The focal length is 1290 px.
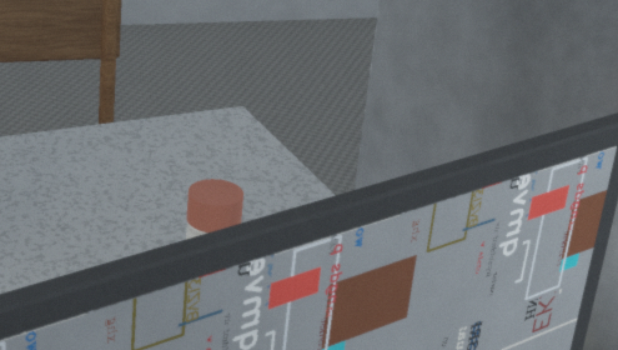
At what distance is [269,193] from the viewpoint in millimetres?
1333

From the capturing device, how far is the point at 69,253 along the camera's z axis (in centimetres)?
119.0

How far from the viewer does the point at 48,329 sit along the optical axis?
13.45 inches

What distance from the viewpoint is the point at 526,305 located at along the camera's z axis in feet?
1.593

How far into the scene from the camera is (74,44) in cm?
224.6

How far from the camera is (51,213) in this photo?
4.104 ft

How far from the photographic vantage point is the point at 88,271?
0.350m

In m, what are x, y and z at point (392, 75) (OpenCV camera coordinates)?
(0.055, -0.065, 0.848)

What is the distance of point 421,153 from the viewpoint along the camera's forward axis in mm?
836

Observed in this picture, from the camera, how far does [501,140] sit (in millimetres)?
767

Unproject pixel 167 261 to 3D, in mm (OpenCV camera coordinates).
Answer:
(-39, 24, 360)

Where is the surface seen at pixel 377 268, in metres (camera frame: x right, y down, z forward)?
(0.022, 0.030, 0.420)
